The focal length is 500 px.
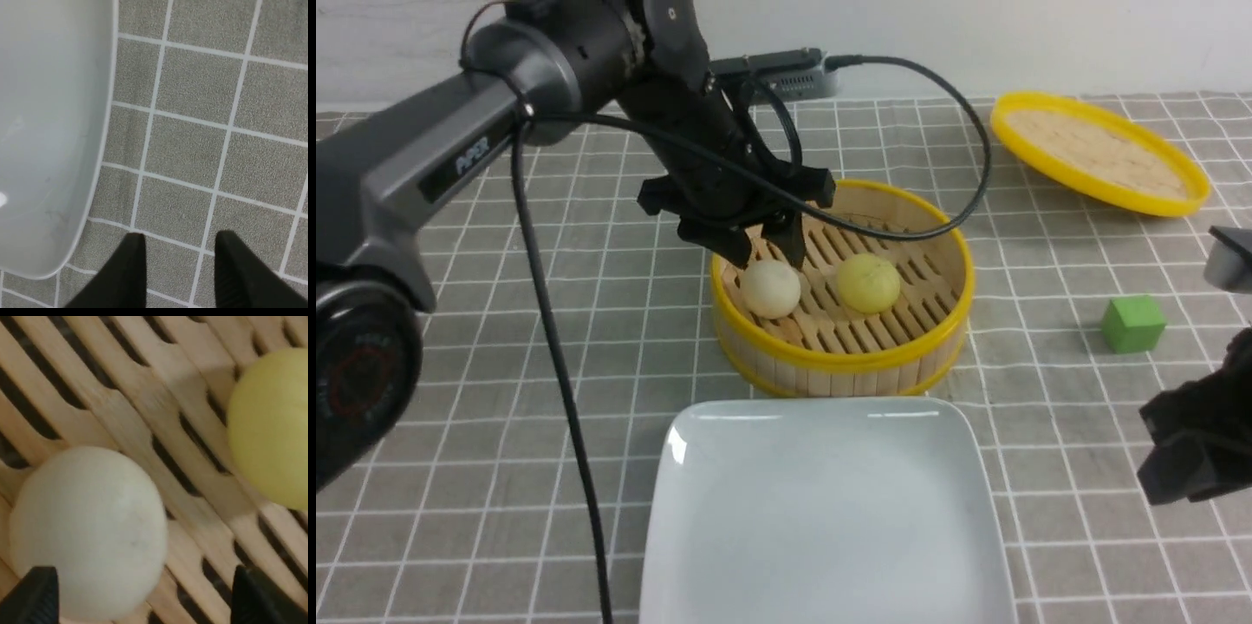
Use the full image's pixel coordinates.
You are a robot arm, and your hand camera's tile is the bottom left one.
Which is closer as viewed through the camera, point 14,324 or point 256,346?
point 14,324

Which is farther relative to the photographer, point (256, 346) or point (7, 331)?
point (256, 346)

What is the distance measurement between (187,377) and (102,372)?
0.03 metres

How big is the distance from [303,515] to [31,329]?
124 millimetres

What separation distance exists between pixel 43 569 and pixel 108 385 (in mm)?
88

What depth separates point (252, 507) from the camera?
195 millimetres

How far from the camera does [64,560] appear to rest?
0.15 metres

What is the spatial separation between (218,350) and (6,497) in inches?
3.68

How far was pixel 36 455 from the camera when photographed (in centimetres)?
17.1

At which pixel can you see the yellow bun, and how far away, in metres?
(301, 427), 0.159 metres

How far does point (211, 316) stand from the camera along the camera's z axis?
0.19 meters

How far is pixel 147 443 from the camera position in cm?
18.3

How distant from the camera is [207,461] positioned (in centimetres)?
18.9

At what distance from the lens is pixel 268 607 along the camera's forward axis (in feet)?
0.31

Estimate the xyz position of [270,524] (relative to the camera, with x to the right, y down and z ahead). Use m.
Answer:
(0.045, 0.021, 0.198)

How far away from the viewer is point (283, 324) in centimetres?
19.8

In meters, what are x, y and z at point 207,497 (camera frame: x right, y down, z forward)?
(0.020, 0.010, 0.190)
